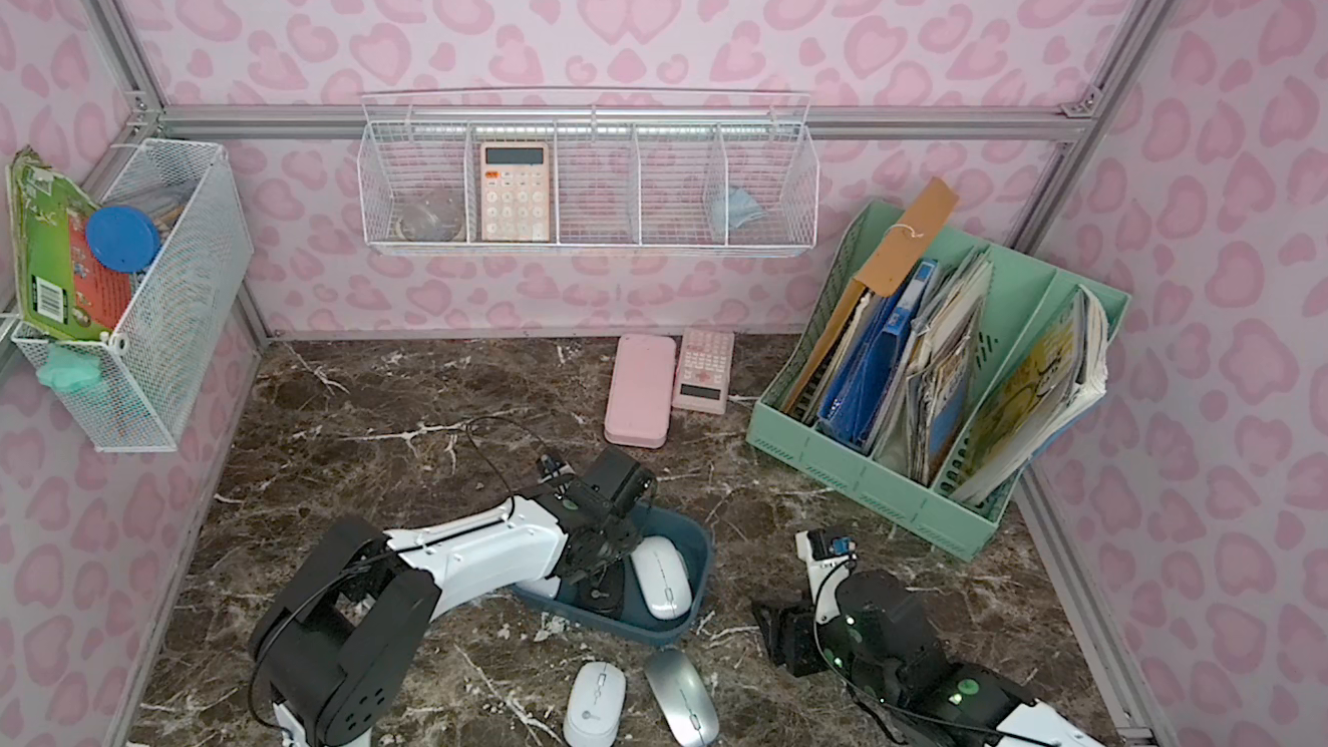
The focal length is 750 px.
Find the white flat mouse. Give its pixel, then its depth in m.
(593, 715), 0.824 m
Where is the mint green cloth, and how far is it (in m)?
(74, 369), 0.643 m
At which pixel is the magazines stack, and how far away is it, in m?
(945, 328), 0.885 m
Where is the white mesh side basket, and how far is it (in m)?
(190, 191), 0.844 m
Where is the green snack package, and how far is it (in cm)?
(63, 291), 70.8 cm
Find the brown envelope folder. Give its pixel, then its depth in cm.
(933, 209), 92.0 cm
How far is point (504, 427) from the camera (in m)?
1.12
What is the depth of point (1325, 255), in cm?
69.9
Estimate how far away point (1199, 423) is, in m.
0.84
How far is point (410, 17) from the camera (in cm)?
89.3
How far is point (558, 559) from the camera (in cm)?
66.5
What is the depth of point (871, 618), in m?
0.64
